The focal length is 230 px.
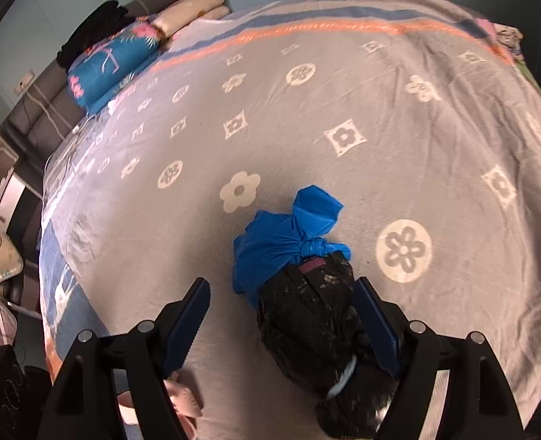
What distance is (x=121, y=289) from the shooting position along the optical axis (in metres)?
0.22

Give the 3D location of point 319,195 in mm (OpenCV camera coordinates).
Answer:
(31, -16, 144)

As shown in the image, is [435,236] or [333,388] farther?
[435,236]

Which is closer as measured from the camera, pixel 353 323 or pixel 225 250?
pixel 353 323

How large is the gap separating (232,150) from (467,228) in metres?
0.24

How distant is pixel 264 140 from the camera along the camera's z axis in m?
0.24

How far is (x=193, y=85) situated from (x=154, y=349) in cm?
47.4

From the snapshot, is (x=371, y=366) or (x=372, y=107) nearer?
(x=371, y=366)

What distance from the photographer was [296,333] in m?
0.11

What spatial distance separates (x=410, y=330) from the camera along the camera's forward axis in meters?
0.07

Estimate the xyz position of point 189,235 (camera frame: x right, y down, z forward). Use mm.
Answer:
(-80, 16, 218)

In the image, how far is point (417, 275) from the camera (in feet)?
0.42

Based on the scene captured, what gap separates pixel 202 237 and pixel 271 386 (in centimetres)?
14.3

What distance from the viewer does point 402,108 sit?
181 mm

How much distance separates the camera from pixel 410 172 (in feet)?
0.52

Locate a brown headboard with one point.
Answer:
(37, 103)

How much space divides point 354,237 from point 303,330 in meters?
0.08

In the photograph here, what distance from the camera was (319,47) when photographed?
0.916ft
